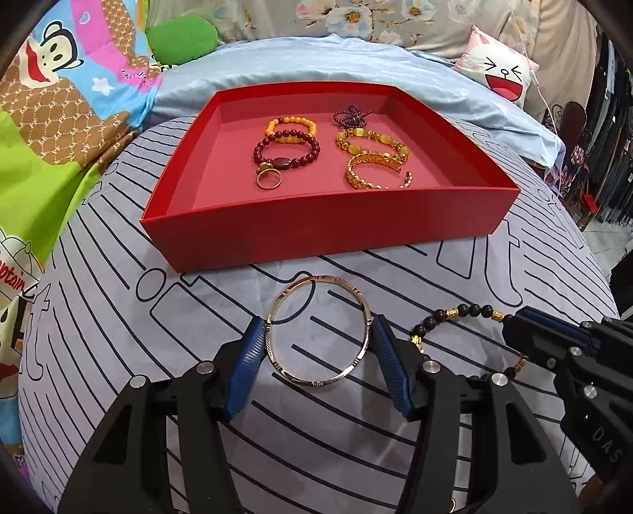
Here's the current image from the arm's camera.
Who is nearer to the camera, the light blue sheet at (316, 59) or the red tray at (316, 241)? red tray
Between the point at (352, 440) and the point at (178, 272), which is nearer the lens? point at (352, 440)
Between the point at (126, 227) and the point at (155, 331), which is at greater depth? point at (126, 227)
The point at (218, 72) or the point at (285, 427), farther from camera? point at (218, 72)
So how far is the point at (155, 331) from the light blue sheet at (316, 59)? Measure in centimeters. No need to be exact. 63
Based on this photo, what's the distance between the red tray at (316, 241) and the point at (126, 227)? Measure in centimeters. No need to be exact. 17
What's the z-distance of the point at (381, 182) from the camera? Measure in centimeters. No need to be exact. 20
